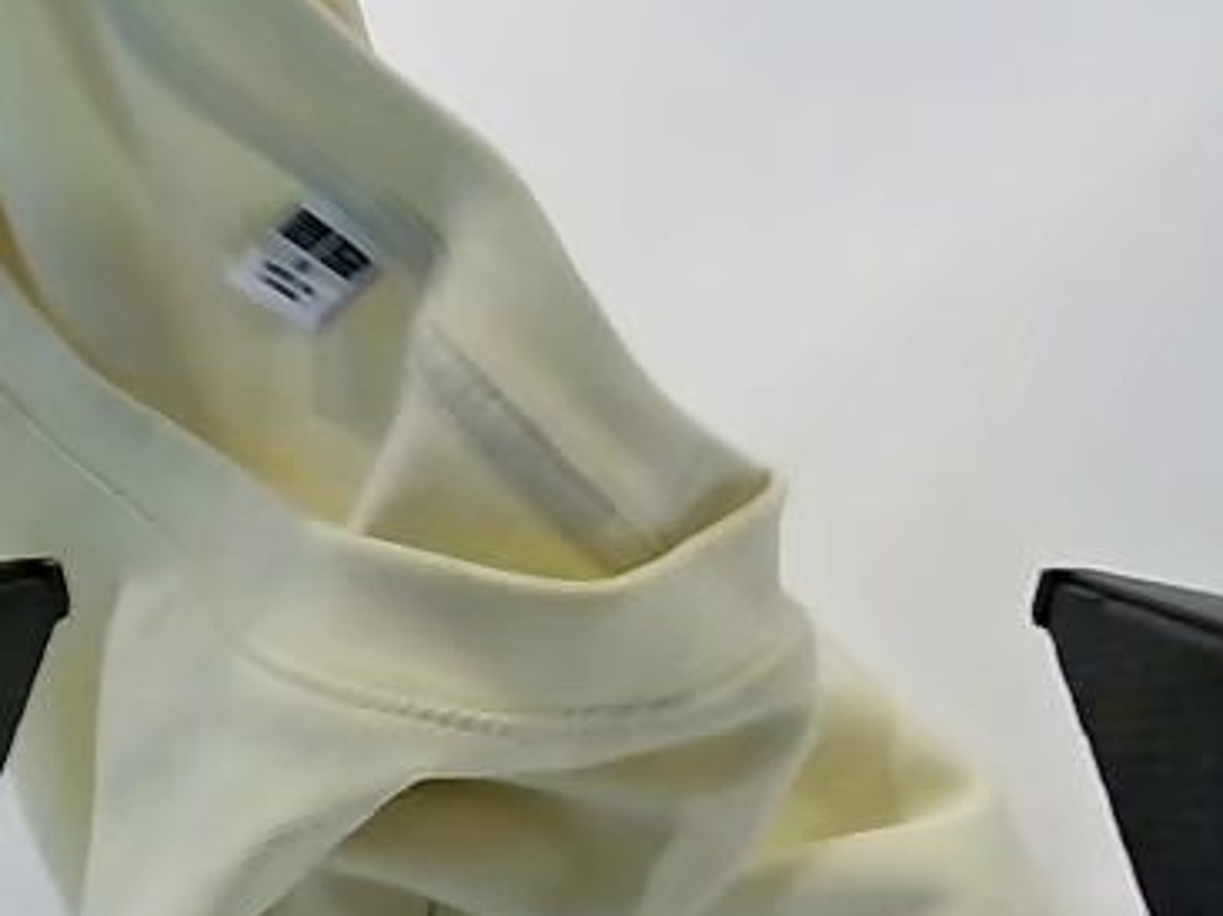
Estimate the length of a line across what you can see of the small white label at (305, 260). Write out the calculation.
True size ~ 1.2 cm
Endpoints: (274, 232), (350, 302)
Apparent size = sqrt((350 - 274)**2 + (302 - 232)**2) = 103 px
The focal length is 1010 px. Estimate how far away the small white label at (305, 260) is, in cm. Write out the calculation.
Distance = focal length * true size / apparent size = 1010 * 1.2 / 103 = 11.8 cm
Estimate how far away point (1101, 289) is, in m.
0.191
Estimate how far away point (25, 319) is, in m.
0.121
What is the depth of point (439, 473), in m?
0.100
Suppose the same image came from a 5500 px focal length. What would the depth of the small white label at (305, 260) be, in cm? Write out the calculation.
Distance = focal length * true size / apparent size = 5500 * 1.2 / 103 = 64.1 cm
